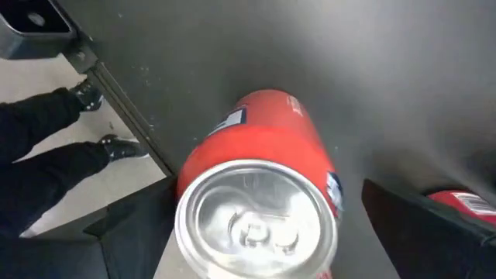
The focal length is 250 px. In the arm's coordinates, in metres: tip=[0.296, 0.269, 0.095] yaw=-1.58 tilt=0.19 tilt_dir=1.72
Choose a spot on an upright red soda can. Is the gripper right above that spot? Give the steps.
Upright red soda can: pixel (256, 209)
Going straight down, the gripper lands at: (273, 184)
Error right in the image ≈ -0.003 m
Error up in the image ≈ 0.005 m (measured in the arm's xy plane; from this camera angle, the point appears below the landing spot)
Image right, in the arm's axes = (cos(yaw), sin(yaw)) = (cos(-1.58), sin(-1.58)) = (-0.009, -1.000)
Image up, in the arm's axes = (-sin(yaw), cos(yaw)) = (1.000, -0.009)
Move = error right × image right + error up × image up = -0.003 × (-0.009, -1.000) + 0.005 × (1.000, -0.009) = (0.005, 0.003) m
Target = tip + move = (0.296, 0.269) + (0.005, 0.003) = (0.301, 0.272) m
Distance to move = √(0.005² + 0.003²) = 0.006 m
Lined up (within 0.02 m)? 0.006 < 0.02, so yes
